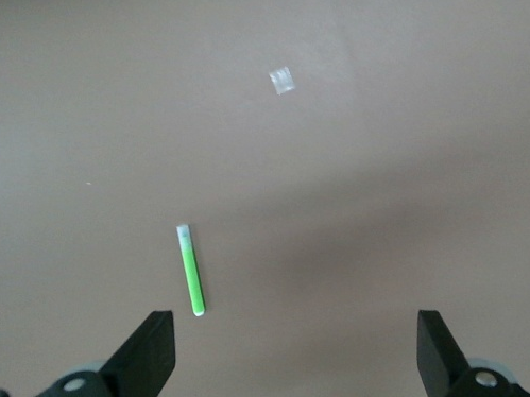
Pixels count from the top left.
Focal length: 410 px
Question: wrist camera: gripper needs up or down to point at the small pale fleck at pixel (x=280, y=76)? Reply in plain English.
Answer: Nudge it up.

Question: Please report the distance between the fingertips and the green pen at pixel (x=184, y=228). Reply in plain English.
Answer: Close to 444 millimeters.

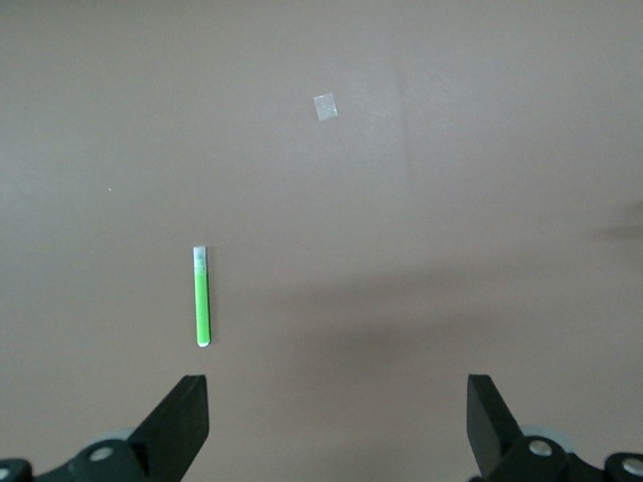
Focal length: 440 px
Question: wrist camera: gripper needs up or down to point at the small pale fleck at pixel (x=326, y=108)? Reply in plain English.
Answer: Nudge it up.

